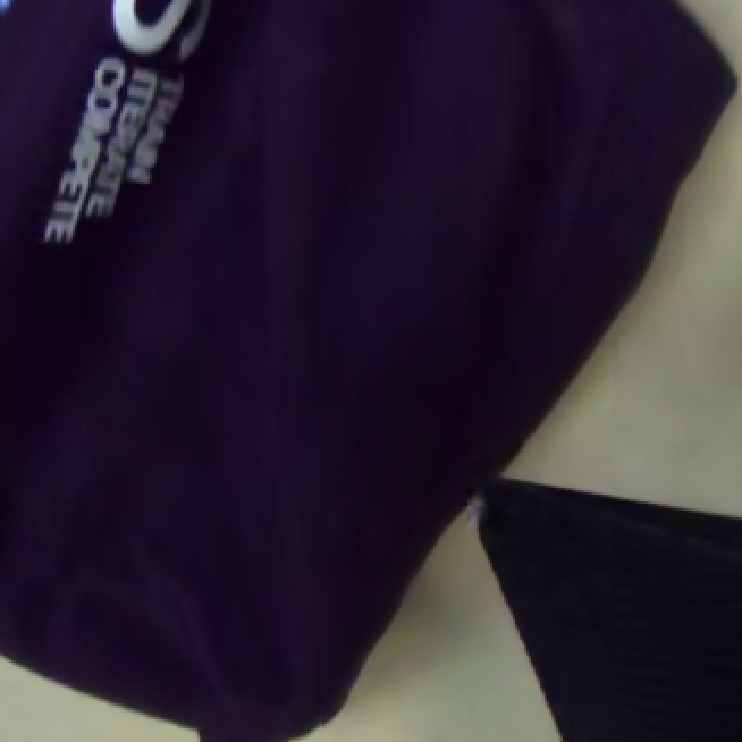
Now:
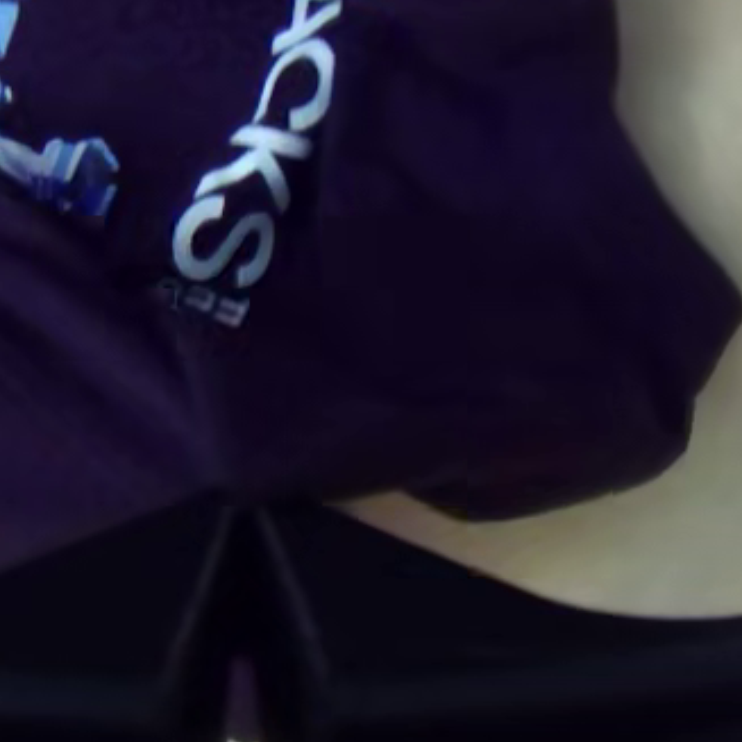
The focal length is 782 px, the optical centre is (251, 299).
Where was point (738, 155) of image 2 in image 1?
out of view
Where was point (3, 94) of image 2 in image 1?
out of view
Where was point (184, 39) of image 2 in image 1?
out of view
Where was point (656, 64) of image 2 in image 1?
out of view
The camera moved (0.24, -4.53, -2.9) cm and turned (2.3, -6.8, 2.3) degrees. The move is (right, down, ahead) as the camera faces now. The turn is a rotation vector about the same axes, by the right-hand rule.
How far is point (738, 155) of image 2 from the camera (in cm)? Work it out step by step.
In image 1: out of view, so can't triangulate
Depth by eye ≈ 15.1 cm
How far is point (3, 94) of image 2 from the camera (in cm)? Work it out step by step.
In image 1: out of view, so can't triangulate
Depth by eye ≈ 24.4 cm
